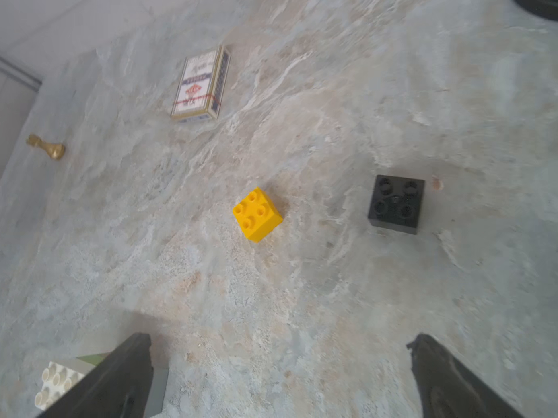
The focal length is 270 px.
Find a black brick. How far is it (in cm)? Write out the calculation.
Position in the image: (396, 204)
Endpoints: (391, 228), (400, 177)
Apparent size = √((400 − 391)² + (228 − 177)²) = 52 px
Actual size ≈ 3.5 cm
Depth = focal length × actual size / apparent size = 270 × 3.5 / 52 = 18.2 cm
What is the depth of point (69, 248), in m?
0.38
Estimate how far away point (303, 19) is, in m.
0.32
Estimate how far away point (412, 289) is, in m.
0.18
